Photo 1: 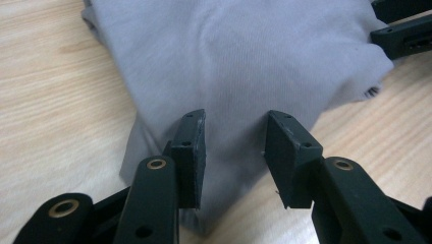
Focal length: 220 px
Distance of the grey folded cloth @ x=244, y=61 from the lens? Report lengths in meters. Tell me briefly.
It's about 0.117 m away.
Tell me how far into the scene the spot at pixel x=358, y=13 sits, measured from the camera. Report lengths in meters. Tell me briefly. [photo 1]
0.166 m.
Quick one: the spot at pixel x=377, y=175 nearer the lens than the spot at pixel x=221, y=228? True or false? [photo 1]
false
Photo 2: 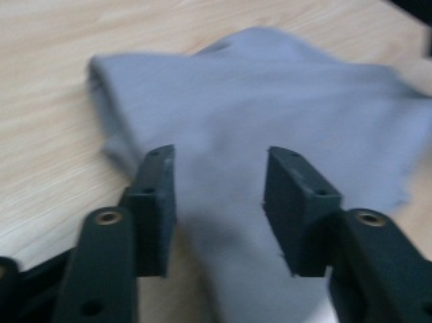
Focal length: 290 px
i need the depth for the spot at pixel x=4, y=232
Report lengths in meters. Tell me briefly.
0.140 m from the camera.
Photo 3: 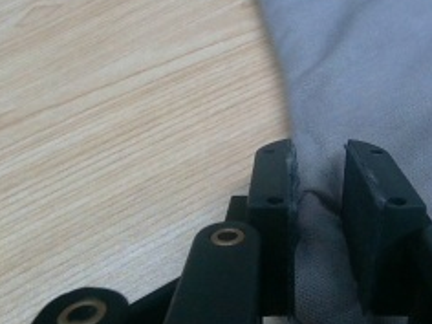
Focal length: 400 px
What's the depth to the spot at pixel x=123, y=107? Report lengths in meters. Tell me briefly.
0.153 m, roughly.
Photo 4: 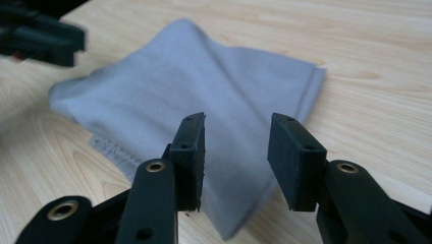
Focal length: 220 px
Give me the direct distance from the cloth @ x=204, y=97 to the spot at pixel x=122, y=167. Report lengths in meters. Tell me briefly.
Roughly 0.098 m in a straight line.
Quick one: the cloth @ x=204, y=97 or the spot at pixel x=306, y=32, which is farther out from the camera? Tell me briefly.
Probably the spot at pixel x=306, y=32.
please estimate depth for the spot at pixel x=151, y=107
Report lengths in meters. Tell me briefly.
Approximately 0.218 m.
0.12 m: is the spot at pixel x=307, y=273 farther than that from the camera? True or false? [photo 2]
false
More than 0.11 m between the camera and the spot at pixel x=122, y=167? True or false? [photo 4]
true
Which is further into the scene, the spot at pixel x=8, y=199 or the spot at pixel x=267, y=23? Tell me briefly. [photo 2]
The spot at pixel x=267, y=23 is more distant.
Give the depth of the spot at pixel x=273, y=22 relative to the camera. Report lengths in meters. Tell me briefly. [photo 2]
The spot at pixel x=273, y=22 sits about 0.324 m away.
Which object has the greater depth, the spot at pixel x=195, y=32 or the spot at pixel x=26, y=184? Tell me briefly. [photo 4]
The spot at pixel x=195, y=32 is the more distant one.
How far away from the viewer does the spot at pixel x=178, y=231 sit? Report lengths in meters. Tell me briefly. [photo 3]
I'd say 0.120 m.
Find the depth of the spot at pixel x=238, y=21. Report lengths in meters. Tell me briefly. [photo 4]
Its depth is about 0.311 m.
